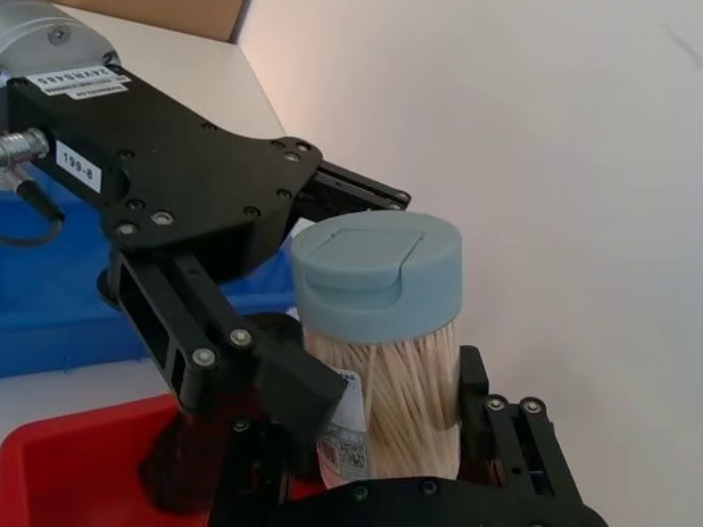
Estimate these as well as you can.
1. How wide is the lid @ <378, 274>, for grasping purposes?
39 millimeters
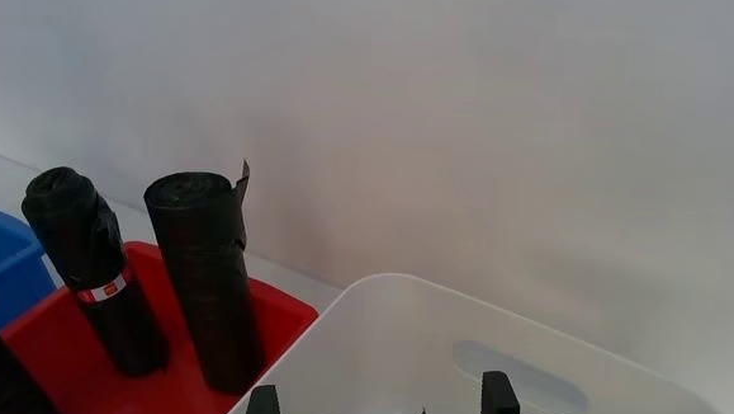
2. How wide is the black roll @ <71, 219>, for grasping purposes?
39 millimeters
